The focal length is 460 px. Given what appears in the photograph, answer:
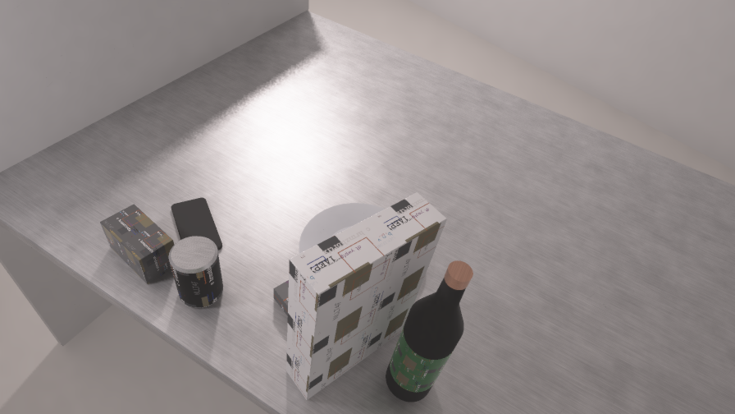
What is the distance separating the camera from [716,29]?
7.191 feet

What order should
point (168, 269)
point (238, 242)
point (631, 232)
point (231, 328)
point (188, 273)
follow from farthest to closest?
point (631, 232) → point (238, 242) → point (168, 269) → point (231, 328) → point (188, 273)

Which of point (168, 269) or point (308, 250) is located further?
point (168, 269)

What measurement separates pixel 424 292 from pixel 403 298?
0.620ft

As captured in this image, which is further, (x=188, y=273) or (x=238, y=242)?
(x=238, y=242)

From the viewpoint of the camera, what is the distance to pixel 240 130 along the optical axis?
112.7cm

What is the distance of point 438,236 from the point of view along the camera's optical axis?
624mm

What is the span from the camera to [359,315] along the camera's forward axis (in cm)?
62.1

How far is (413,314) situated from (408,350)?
0.06 meters

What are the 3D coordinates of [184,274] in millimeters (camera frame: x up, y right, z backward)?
(-105, -282, -715)

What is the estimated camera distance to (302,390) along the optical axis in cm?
70.7

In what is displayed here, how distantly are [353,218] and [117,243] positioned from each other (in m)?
0.44

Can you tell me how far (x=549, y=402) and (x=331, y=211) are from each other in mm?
526

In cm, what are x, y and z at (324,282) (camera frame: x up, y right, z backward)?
(-8.2, -4.7, -50.8)

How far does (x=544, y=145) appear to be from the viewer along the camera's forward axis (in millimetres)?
1258

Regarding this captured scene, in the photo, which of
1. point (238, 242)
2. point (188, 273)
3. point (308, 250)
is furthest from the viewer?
point (238, 242)

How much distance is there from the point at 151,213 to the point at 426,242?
59.2 cm

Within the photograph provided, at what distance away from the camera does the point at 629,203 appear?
114.1 cm

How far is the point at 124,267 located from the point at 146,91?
537 millimetres

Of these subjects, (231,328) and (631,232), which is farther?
(631,232)

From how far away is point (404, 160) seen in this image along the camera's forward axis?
1134 mm

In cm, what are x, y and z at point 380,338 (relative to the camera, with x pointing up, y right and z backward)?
(-21.2, 2.1, -75.1)

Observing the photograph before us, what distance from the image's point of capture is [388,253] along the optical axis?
0.55m
